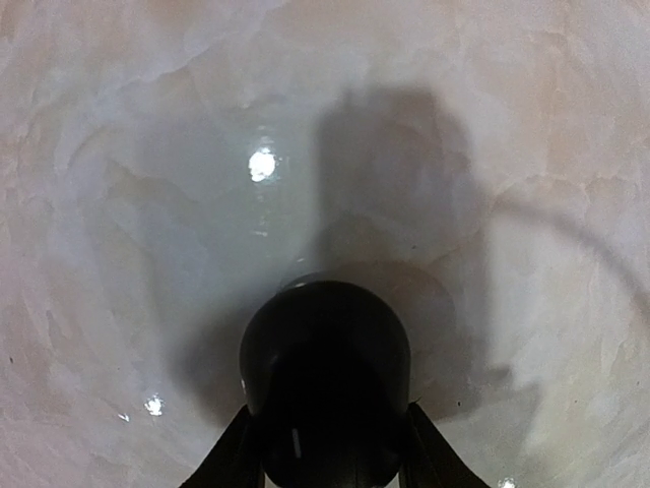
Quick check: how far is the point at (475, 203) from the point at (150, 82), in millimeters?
92 millimeters.
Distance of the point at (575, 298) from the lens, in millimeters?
90 millimeters.
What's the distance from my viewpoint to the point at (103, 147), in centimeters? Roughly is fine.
8 centimeters.
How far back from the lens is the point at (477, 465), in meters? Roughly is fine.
0.10 meters.
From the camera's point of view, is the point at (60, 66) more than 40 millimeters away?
Yep.
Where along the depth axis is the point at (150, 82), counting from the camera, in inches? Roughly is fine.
3 inches.
